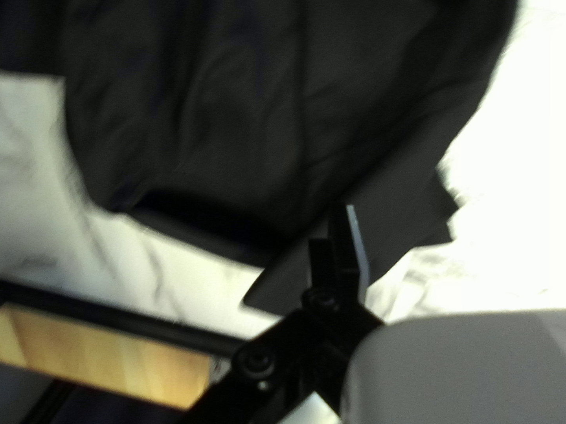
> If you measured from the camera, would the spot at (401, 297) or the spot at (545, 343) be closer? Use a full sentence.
Weighing the spot at (401, 297) against the spot at (545, 343) for camera distance, the nearer is the spot at (545, 343).
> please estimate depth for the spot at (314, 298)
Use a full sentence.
Looking through the camera, the spot at (314, 298) is about 4.0 inches away.
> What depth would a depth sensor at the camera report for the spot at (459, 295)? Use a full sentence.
Along the camera's viewing axis, the spot at (459, 295) is 12.8 inches out.
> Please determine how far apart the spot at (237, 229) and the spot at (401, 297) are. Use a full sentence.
The actual distance between the spot at (237, 229) and the spot at (401, 297) is close to 5.6 inches.
